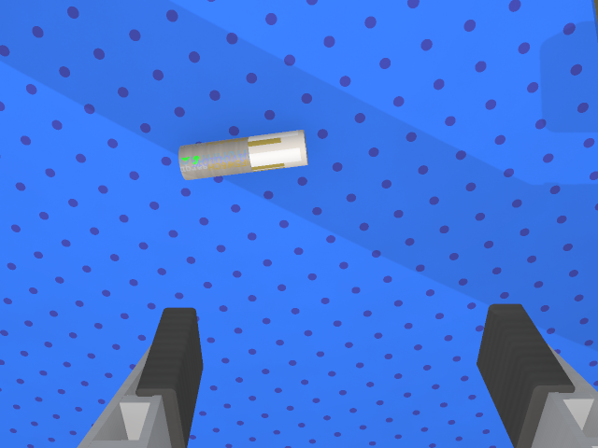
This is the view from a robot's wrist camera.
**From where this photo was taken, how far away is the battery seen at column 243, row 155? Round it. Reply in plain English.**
The battery seen at column 243, row 155 appears at a camera distance of 26 cm.

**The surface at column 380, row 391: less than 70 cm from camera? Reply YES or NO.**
YES

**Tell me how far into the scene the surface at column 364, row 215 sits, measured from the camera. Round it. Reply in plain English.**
From the viewpoint of this photo, the surface at column 364, row 215 is 29 cm away.

